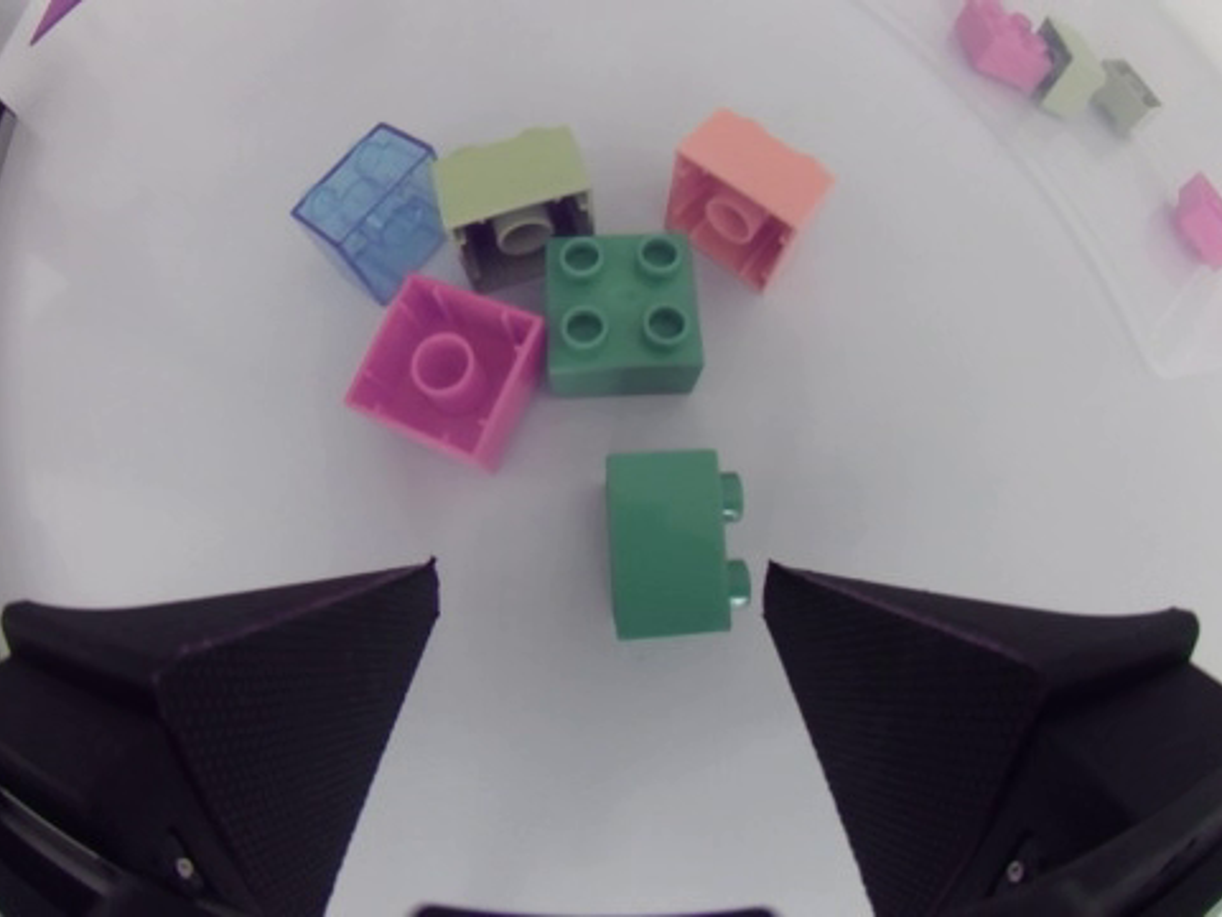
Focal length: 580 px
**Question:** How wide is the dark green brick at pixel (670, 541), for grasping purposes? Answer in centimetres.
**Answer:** 2.0

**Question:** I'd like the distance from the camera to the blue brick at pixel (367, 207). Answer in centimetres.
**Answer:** 11.3

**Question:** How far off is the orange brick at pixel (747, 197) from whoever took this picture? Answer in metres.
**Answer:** 0.111

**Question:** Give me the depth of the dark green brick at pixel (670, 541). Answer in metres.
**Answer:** 0.096

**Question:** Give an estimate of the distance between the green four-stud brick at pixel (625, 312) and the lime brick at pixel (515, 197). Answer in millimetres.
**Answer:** 33

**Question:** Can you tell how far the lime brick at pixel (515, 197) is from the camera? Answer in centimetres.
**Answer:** 11.0

